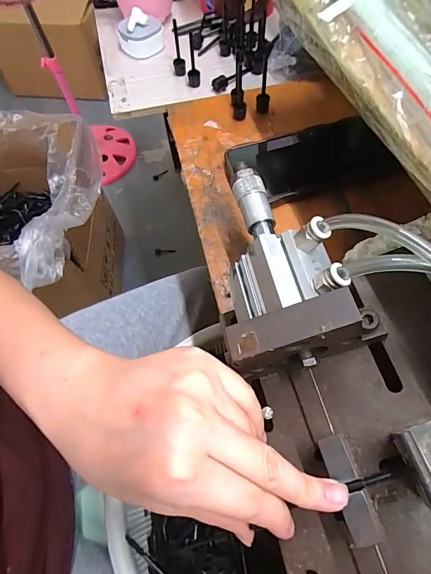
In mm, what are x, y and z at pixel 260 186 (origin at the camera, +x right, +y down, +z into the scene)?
(34, -78, 268)

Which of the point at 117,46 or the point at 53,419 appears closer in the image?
the point at 53,419

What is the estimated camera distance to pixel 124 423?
0.167m

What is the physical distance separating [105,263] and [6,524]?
71.1 cm

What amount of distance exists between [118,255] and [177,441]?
3.167 feet

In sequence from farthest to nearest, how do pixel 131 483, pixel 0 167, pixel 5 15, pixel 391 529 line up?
pixel 5 15 → pixel 0 167 → pixel 391 529 → pixel 131 483

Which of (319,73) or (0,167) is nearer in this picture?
(319,73)

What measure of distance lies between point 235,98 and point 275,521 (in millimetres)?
388

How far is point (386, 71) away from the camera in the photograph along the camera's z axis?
216mm

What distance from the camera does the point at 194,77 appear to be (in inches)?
16.53

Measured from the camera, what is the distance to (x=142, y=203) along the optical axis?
4.095 feet

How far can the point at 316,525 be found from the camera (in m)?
0.221

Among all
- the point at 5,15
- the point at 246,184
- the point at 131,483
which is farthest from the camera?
the point at 5,15

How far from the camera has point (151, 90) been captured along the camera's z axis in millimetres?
429

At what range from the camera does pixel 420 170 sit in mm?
191

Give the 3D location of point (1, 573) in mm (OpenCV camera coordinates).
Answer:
(-151, 200, 279)

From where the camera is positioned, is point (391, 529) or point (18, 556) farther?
point (18, 556)

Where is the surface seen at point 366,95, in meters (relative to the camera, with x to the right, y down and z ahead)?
(0.096, -0.123, 0.219)

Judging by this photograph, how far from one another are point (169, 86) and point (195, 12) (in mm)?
184

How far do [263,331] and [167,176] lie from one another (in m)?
1.182

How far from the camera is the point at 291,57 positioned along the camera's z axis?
41.0cm

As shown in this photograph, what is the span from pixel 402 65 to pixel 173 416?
0.237 m

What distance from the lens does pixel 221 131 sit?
39.2cm
